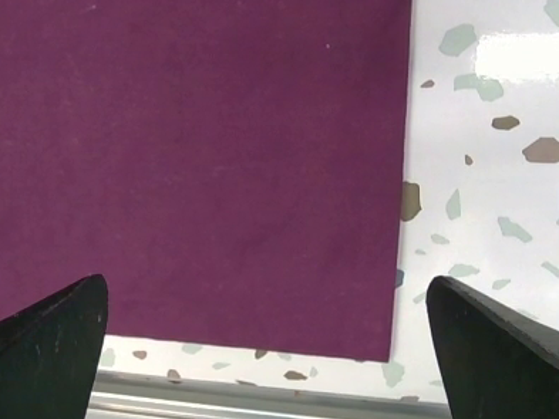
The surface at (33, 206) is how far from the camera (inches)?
11.7 inches.
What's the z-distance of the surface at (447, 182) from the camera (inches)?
9.7 inches.
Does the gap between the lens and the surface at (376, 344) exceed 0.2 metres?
Yes.
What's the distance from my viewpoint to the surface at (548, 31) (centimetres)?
20.7 centimetres.
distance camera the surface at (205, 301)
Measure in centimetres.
30.8 centimetres.
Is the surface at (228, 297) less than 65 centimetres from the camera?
Yes.
